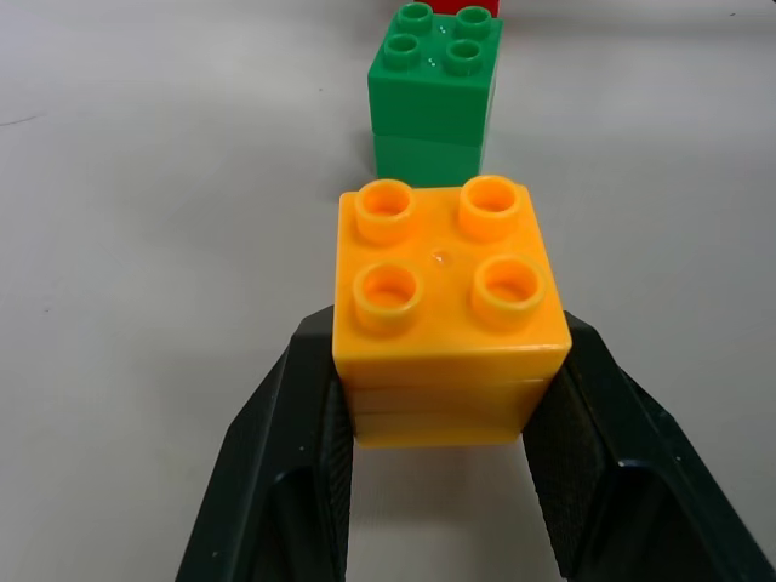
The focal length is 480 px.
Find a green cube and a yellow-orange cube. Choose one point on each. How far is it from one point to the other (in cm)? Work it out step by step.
Green cube: at (434, 91), depth: about 11.9 cm
Yellow-orange cube: at (444, 303), depth: about 7.0 cm
Offset in the image plane: about 5.2 cm
Depth offset = 11.9 - 7.0 = 4.9 cm
Total distance = sqrt(offset in the image plane^2 + depth offset^2) = sqrt(5.2^2 + 4.9^2) = 7.1 cm
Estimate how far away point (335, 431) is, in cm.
6.3
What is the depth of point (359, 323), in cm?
6.9
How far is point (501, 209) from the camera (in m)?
0.08
